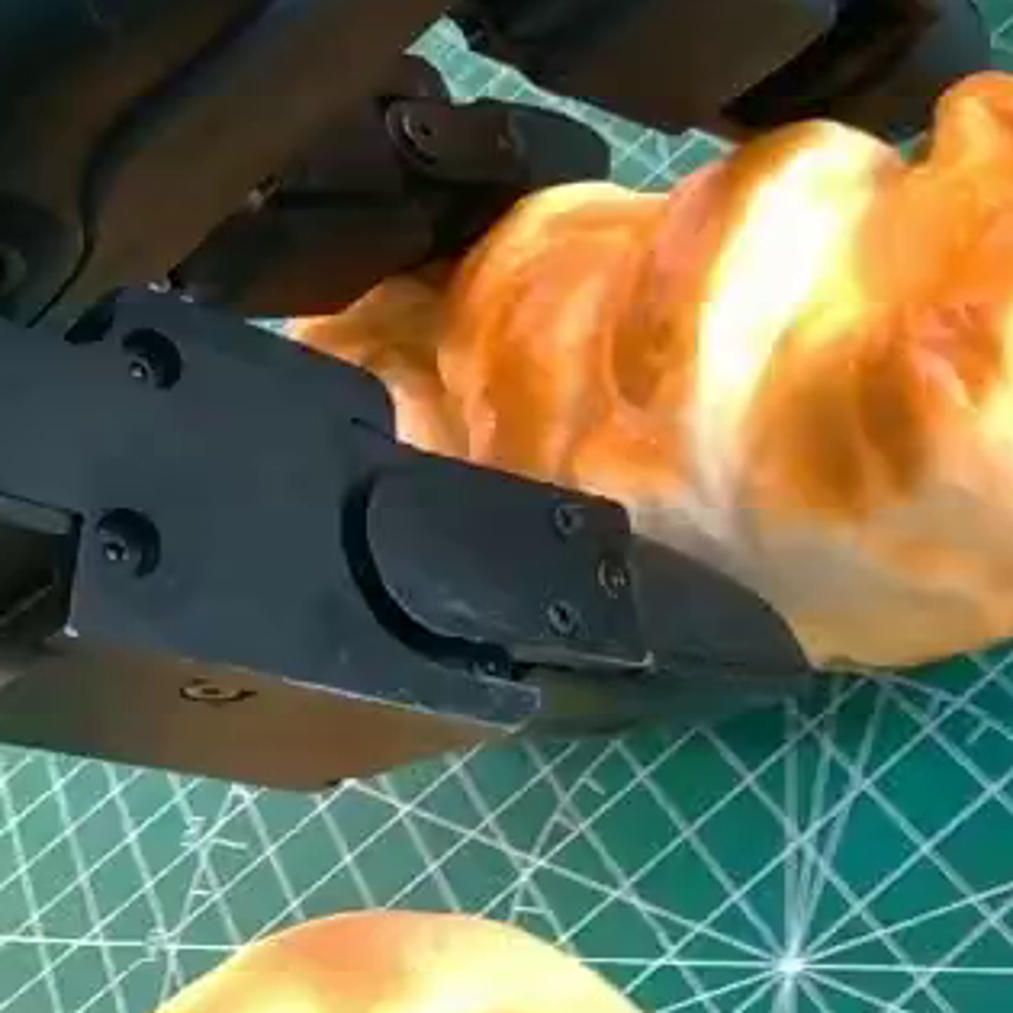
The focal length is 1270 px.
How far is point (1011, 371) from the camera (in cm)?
10.5
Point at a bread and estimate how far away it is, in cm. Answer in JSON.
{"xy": [866, 374], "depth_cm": 11.1}
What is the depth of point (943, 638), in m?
0.122
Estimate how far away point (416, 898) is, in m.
0.161
